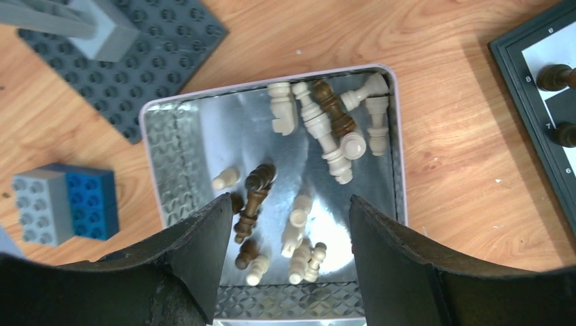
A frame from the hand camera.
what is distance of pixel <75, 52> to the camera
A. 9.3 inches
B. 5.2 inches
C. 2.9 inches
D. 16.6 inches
A.
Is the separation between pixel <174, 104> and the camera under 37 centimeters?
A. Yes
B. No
A.
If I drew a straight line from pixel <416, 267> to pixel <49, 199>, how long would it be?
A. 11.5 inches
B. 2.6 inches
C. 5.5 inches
A.
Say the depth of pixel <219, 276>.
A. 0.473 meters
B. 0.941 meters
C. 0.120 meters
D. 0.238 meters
C.
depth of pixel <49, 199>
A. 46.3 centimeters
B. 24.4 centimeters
B.
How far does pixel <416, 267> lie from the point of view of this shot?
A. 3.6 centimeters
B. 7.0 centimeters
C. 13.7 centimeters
B.
